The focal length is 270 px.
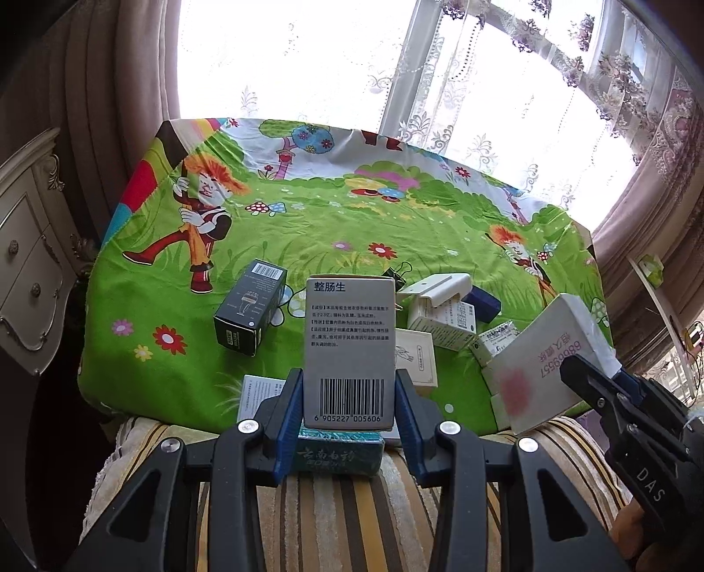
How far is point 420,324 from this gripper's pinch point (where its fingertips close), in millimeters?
158

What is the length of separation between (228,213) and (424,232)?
31.8 centimetres

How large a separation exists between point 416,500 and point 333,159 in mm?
612

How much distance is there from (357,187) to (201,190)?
293mm

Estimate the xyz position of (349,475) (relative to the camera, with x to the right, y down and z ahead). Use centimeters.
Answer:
(0.2, 10.9, 14.9)

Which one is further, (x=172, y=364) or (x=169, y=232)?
(x=169, y=232)

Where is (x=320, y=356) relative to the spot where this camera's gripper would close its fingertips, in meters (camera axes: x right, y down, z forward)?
(-0.011, -0.013, -0.018)

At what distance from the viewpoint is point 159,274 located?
0.25 m

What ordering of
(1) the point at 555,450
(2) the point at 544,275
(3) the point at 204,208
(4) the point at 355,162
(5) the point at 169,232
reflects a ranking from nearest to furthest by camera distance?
(1) the point at 555,450
(5) the point at 169,232
(3) the point at 204,208
(2) the point at 544,275
(4) the point at 355,162

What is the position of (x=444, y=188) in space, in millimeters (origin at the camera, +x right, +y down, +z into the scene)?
(226, -268, 560)

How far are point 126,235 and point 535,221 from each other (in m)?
0.81

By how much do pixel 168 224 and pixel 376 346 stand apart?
1.054ft

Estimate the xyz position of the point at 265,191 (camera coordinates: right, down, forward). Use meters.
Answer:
(-0.140, -0.195, 0.424)

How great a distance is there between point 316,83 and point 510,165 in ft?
1.99

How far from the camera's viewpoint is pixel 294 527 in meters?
0.11

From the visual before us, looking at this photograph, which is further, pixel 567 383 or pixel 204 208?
pixel 204 208

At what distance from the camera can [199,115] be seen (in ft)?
1.67

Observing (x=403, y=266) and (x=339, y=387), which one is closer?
(x=339, y=387)

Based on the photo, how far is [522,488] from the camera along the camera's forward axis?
0.159ft

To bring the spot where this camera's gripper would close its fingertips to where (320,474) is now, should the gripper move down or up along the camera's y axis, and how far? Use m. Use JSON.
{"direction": "down", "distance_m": 0.072}

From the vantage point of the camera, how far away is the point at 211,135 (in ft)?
1.26

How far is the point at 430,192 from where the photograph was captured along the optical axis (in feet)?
1.79

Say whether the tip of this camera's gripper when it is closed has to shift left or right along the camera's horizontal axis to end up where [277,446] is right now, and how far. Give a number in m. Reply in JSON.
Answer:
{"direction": "left", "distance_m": 0.021}

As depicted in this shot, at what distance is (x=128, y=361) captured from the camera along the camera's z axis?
7.02 inches

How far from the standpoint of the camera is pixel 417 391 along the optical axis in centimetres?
20.4

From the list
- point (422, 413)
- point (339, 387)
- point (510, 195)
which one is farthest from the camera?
point (510, 195)

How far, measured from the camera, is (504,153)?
0.62 meters
